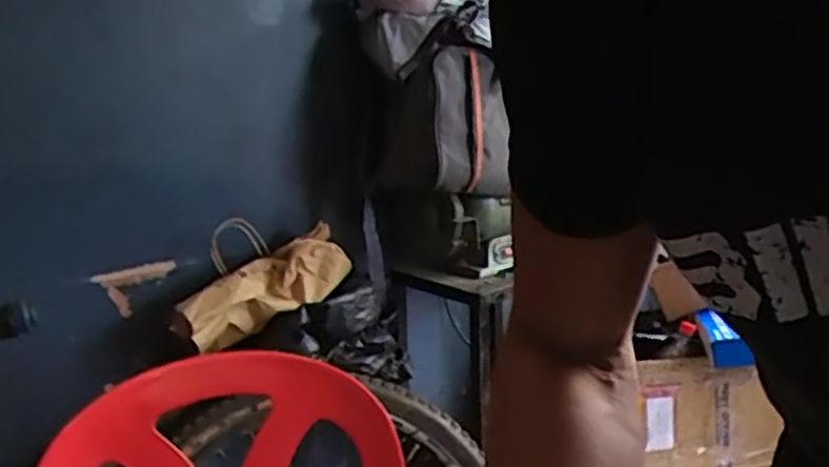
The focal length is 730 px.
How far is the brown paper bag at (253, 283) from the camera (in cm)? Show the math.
Endpoints: (182, 335), (340, 247)
Real size ≈ 30.5 cm
Size in the image = sqrt((340 - 182)^2 + (335 - 247)^2) = 181 px
Depth = focal length * real size / size in the image = 730 * 30.5 / 181 = 123.0 cm
